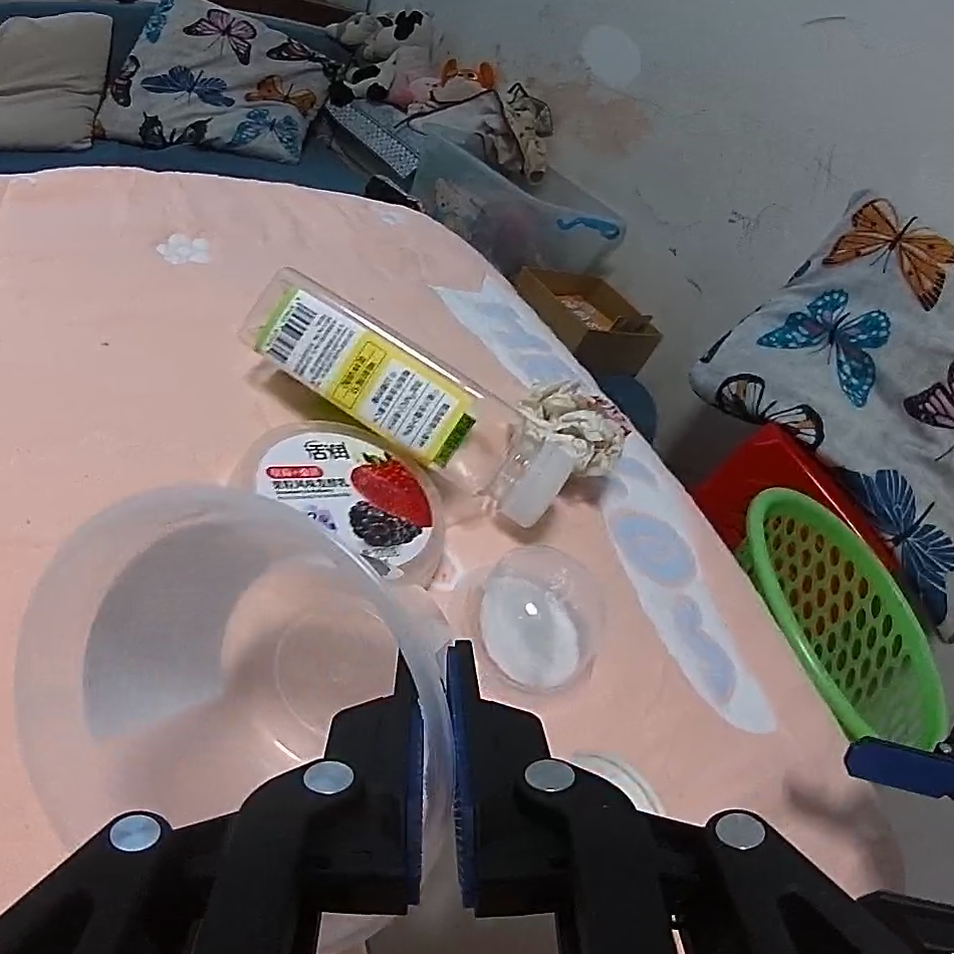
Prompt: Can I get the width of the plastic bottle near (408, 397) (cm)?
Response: 4.2 centimeters.

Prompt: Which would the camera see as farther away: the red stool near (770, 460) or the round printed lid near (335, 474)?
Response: The red stool.

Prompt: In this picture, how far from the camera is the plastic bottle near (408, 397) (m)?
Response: 0.264 meters.

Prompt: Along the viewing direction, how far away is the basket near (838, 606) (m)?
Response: 0.514 meters.

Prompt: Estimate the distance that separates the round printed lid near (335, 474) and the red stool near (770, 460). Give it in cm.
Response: 69.8 centimeters.

